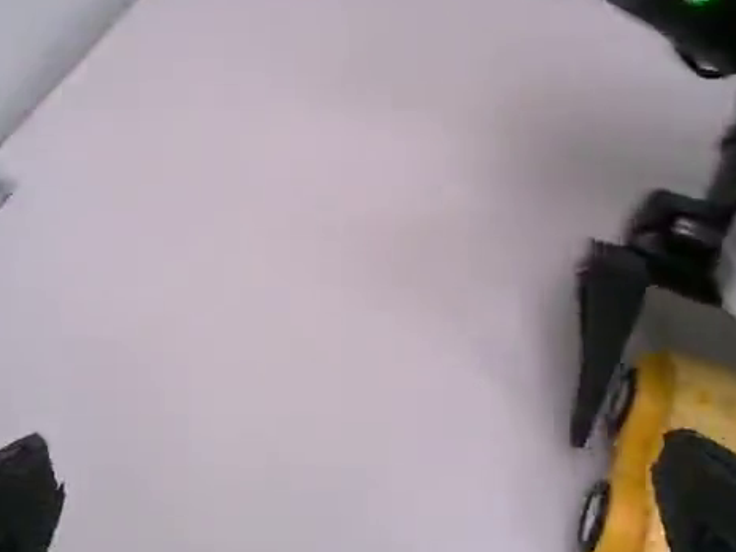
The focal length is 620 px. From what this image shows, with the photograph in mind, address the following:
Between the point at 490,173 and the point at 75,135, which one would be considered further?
the point at 75,135

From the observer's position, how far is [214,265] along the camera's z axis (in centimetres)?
31.3

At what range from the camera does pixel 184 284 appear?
30.8 cm

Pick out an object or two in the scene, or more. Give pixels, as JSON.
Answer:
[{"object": "car", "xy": [698, 429]}]

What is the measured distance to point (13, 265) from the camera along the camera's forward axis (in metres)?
0.320

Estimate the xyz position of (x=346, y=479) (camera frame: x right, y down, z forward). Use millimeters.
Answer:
(-9, 84, 259)

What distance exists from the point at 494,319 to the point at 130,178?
0.214 m

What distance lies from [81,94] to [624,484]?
0.367 meters

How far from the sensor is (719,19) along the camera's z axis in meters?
0.195

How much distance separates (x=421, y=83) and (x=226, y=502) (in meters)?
0.253

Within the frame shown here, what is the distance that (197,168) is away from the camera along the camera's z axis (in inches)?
13.60

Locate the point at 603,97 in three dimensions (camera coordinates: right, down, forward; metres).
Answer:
(0.137, -0.104, 0.356)

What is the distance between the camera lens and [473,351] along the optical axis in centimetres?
28.4

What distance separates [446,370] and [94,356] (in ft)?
0.541

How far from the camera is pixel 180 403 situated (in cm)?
27.8

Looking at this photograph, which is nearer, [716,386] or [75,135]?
[716,386]

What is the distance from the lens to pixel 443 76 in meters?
0.371

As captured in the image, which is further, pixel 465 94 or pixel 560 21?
pixel 560 21
